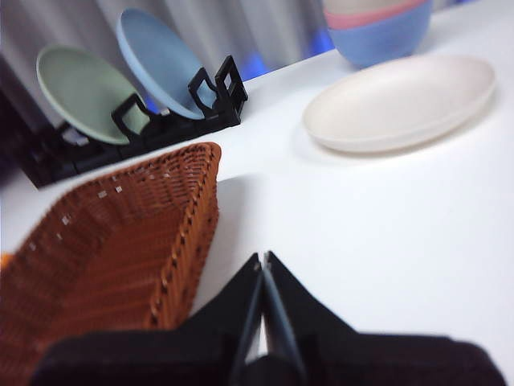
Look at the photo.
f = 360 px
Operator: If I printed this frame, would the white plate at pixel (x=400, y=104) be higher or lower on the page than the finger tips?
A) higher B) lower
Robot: A
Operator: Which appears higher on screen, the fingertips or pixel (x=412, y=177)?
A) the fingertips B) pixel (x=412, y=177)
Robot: B
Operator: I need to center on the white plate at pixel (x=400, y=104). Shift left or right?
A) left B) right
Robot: B
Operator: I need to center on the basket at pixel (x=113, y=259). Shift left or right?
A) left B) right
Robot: A
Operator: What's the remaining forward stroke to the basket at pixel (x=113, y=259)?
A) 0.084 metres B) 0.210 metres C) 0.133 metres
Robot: B
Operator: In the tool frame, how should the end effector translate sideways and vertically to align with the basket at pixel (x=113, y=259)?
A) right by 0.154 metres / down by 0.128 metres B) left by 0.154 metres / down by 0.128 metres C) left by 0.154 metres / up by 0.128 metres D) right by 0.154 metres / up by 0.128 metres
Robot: B
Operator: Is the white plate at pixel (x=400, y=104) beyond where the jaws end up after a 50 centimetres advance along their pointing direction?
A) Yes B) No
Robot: B
